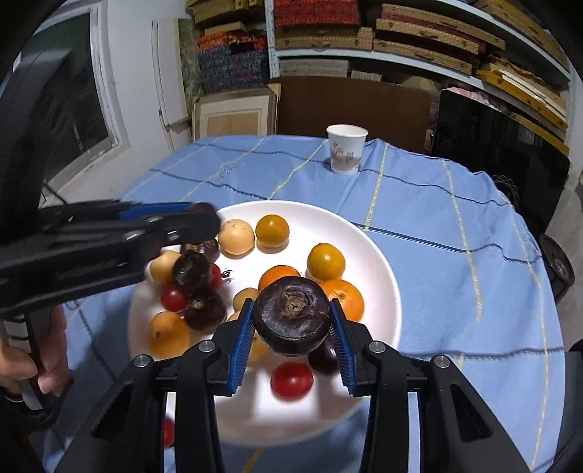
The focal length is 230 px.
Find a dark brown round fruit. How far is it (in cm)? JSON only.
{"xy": [292, 320], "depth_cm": 10.2}
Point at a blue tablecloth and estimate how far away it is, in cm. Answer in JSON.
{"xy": [456, 273], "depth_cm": 22.1}
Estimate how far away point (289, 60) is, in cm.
94.8
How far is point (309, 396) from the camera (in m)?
0.144
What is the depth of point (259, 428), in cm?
11.9
